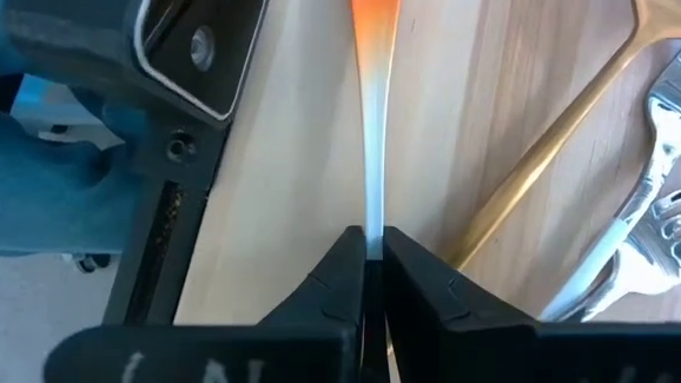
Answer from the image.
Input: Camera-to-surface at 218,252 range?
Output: 4.4 inches.
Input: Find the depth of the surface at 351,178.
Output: 4.3 inches.
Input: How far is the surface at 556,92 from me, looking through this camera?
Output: 4.4 inches.
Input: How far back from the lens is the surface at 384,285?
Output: 3.7 inches.
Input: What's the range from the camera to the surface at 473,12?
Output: 4.5 inches.
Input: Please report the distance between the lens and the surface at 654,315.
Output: 4.2 inches.
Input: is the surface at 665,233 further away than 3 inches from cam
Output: Yes.
